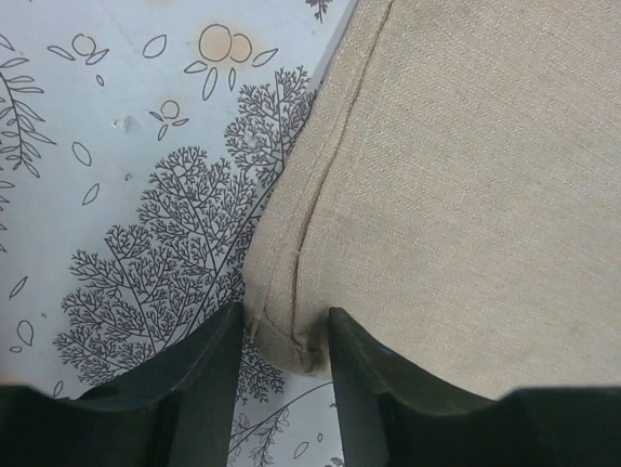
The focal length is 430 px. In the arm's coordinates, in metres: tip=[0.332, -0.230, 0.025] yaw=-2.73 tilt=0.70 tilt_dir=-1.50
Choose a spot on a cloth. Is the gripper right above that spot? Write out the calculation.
Cloth: at (456, 203)
Where the gripper would land: (280, 310)
Offset right in the image: about 0.069 m
Offset up in the image: about 0.038 m
Image right, in the arm's axes = (cos(yaw), sin(yaw)) = (cos(-2.73), sin(-2.73)) = (-0.916, -0.400)
Image up, in the arm's axes = (-sin(yaw), cos(yaw)) = (0.400, -0.916)
Move = offset right * image right + offset up * image up = 0.069 * (-0.916, -0.400) + 0.038 * (0.400, -0.916) = (-0.048, -0.062) m
Target = tip + move = (0.332, -0.230) + (-0.048, -0.062) = (0.284, -0.292) m
Length of the move = sqrt((-0.048)^2 + (-0.062)^2) = 0.078 m
Lined up (within 0.02 m)? 0.078 >= 0.02, so no
